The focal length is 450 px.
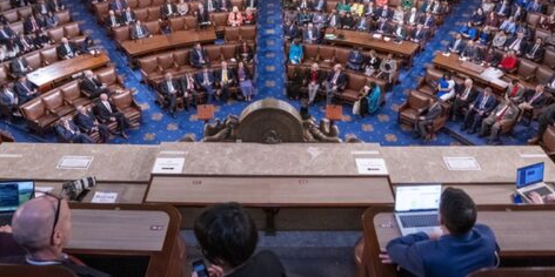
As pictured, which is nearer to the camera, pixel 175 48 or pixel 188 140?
pixel 188 140

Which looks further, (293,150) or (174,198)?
(293,150)

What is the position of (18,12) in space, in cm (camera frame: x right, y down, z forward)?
(-825, -402, 1416)

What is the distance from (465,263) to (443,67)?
10564 mm

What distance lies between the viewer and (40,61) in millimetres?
11833

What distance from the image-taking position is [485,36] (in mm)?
13090

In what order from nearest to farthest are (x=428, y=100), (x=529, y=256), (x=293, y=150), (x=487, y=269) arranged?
(x=487, y=269), (x=529, y=256), (x=293, y=150), (x=428, y=100)

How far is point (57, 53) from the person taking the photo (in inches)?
480

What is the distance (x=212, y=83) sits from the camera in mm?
11691

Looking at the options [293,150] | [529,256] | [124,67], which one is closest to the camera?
[529,256]

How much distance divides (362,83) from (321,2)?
4.85m

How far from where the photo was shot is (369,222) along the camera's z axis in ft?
11.1

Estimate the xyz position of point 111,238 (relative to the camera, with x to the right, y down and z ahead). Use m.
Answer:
(-1.22, 0.74, 3.32)

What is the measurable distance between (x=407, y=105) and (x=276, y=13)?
7705 mm

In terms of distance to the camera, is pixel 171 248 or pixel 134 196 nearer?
pixel 171 248

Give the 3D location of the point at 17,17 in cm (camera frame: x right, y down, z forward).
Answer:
(-826, -386, 1411)

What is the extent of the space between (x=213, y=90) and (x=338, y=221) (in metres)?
7.55

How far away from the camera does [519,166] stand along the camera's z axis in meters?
5.17

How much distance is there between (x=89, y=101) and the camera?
1062 centimetres

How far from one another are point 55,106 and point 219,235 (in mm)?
9622

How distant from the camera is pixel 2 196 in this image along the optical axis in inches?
153

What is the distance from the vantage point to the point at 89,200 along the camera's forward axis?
14.5 feet

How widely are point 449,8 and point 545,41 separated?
452cm
